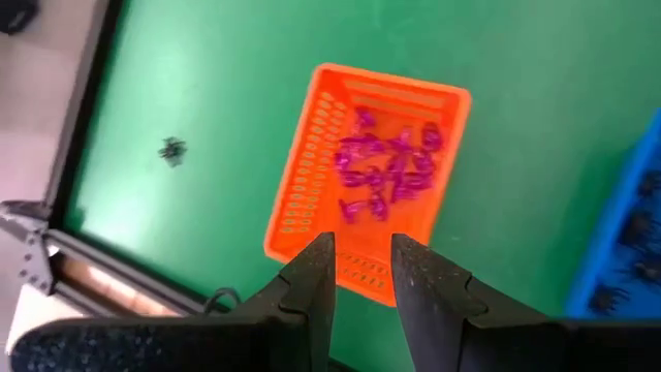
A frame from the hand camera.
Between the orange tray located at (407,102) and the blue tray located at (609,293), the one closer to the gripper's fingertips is the orange tray.
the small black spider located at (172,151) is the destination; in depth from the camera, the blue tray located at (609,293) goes farther
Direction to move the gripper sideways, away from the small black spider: right.
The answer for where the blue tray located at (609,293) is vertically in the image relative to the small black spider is down.
